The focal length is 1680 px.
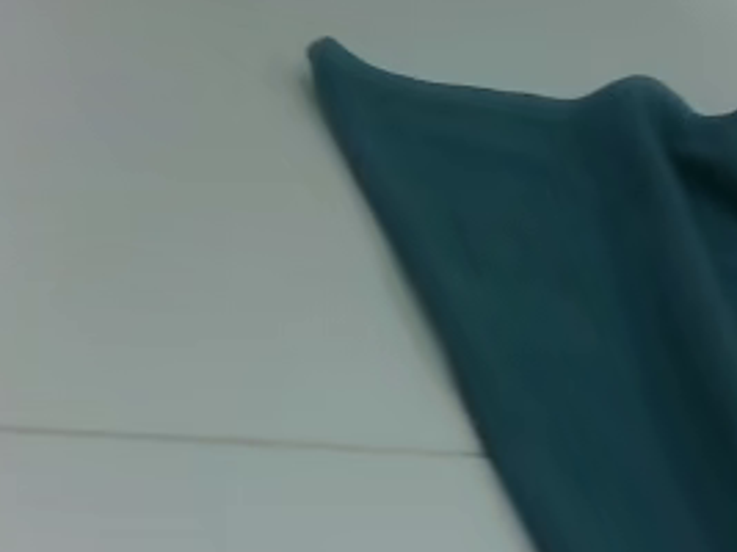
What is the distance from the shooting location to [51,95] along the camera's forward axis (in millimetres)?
569

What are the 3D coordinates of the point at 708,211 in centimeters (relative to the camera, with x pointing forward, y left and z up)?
(60.5, -12.1, 2.3)

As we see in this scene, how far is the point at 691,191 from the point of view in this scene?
619mm

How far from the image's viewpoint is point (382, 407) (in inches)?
17.43

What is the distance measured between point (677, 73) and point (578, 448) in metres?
0.34

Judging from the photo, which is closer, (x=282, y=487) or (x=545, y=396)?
(x=282, y=487)

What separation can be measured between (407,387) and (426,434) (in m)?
0.02

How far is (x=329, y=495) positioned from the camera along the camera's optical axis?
0.40 metres

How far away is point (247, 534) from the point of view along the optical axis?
0.38m

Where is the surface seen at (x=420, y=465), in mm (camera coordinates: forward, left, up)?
(423, -13, -48)

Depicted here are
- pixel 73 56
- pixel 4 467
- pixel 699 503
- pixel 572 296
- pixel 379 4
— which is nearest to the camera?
pixel 4 467

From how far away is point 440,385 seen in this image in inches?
18.12

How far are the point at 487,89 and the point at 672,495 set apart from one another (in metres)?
0.26

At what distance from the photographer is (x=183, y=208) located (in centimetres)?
51.8

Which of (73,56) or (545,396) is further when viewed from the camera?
(73,56)

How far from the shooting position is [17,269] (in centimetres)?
46.1

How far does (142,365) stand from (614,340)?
15.0cm

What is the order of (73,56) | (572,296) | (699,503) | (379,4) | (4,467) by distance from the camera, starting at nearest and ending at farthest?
(4,467)
(699,503)
(572,296)
(73,56)
(379,4)

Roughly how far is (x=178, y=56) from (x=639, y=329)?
214 mm

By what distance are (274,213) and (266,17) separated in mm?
179

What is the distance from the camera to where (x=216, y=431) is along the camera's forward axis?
1.360ft

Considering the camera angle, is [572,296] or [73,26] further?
[73,26]

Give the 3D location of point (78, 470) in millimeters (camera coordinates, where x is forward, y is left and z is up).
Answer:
(386, 67, -45)
